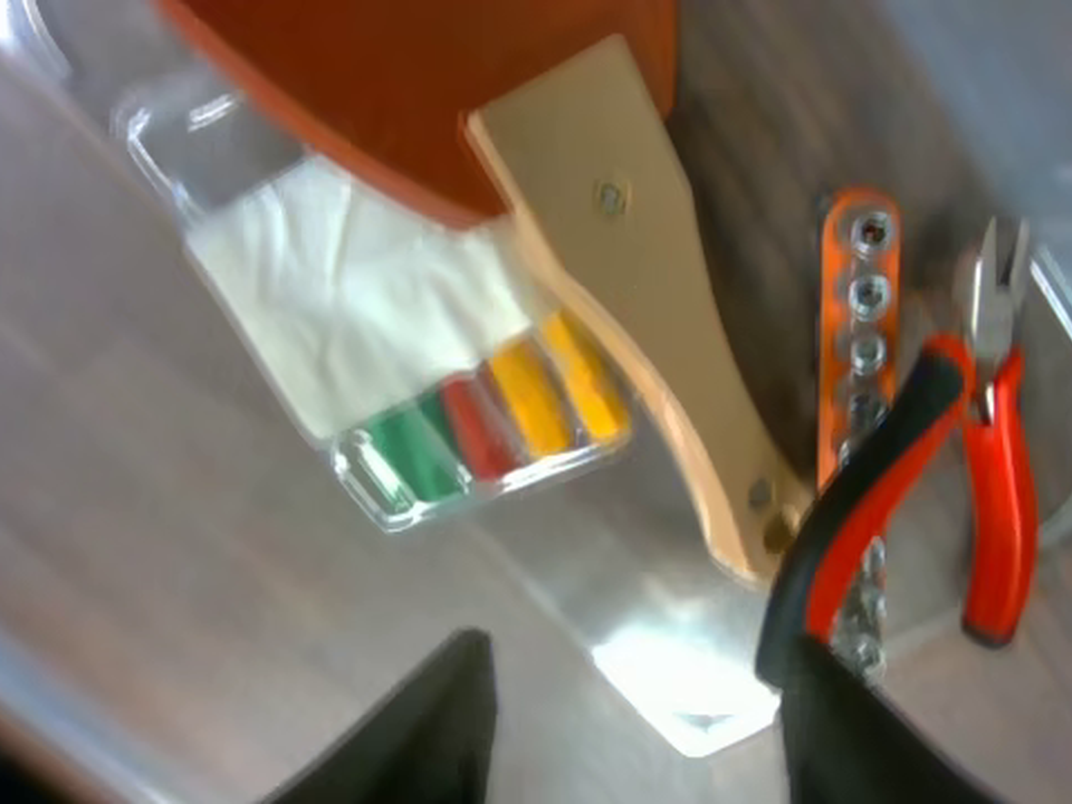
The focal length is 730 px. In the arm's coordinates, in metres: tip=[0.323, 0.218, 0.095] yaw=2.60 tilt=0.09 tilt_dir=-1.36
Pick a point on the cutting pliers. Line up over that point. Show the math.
Cutting pliers: pixel (961, 387)
Where the gripper would land: (652, 437)
Gap right in the image ≈ 0.065 m
Gap up in the image ≈ 0.014 m
Image right, in the arm's axes = (cos(yaw), sin(yaw)) = (cos(2.60), sin(2.60)) = (-0.857, 0.516)
Image up, in the arm's axes = (-sin(yaw), cos(yaw)) = (-0.516, -0.857)
Move = gap right * image right + gap up * image up = 0.065 * (-0.857, 0.516) + 0.014 * (-0.516, -0.857) = (-0.063, 0.022) m
Goal = tip + move = (0.323, 0.218) + (-0.063, 0.022) = (0.260, 0.240) m
Length of the move = sqrt((-0.063)^2 + 0.022^2) = 0.067 m
Lined up before moving (within 0.02 m)? 0.067 >= 0.02, so no
